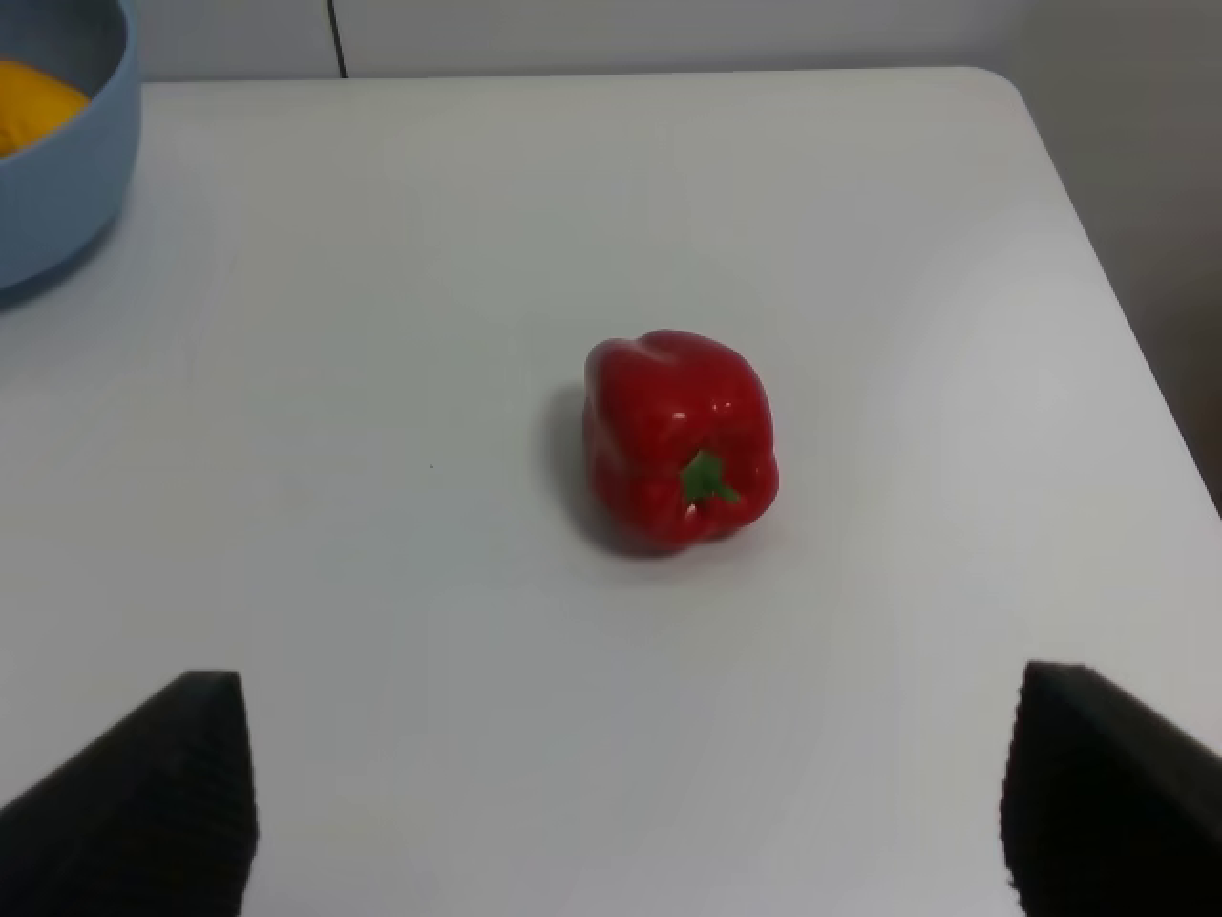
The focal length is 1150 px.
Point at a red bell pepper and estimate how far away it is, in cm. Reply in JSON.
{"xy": [682, 436], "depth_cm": 43.1}
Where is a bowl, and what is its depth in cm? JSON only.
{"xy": [67, 182], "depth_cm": 49.3}
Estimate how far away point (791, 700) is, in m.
0.423
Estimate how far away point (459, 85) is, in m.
0.680
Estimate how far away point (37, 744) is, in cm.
41.2
